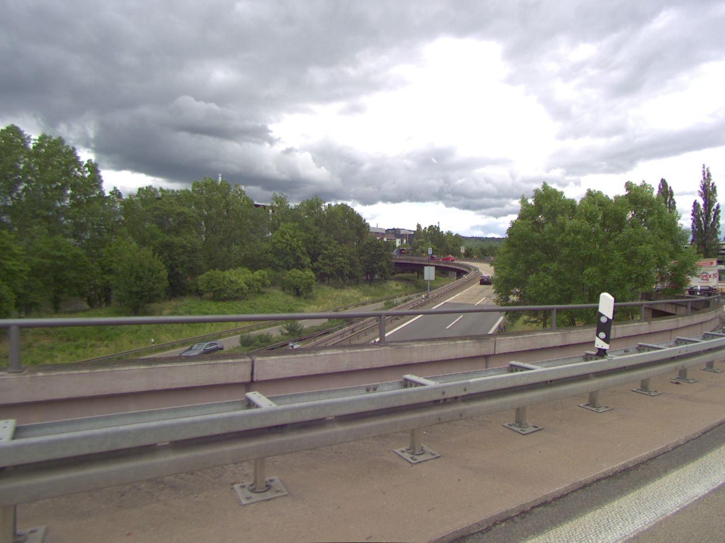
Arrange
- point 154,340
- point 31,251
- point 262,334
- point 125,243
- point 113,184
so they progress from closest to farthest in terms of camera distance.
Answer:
point 262,334, point 154,340, point 31,251, point 125,243, point 113,184

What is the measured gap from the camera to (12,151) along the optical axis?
1981 inches

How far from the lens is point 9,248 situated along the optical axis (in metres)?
44.0

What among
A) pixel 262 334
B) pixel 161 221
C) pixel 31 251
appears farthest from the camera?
pixel 161 221

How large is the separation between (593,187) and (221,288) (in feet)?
191

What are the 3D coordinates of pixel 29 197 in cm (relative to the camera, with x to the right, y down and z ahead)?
(-3987, -858, 5360)

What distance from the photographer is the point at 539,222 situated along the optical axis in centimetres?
2204

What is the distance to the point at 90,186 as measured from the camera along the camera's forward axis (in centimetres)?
5863

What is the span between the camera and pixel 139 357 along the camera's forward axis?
1543 inches

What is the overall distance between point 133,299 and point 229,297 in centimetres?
1669

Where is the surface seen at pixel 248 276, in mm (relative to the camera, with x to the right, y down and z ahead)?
(-18734, 840, 73801)

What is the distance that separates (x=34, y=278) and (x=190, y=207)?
32.7 meters

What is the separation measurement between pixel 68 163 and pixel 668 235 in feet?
208

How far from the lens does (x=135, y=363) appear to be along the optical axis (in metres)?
36.7

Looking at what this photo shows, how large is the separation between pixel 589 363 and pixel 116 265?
186 feet

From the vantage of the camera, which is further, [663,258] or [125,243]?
[125,243]

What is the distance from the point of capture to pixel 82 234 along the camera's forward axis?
63.2 metres

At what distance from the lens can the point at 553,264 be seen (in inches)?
705

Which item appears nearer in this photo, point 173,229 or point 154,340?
point 154,340

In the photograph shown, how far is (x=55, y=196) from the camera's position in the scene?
55269mm

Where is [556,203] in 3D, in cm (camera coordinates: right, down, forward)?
(838, -280, 1930)

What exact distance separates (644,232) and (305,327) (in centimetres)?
3601

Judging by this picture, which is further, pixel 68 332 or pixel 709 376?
pixel 68 332
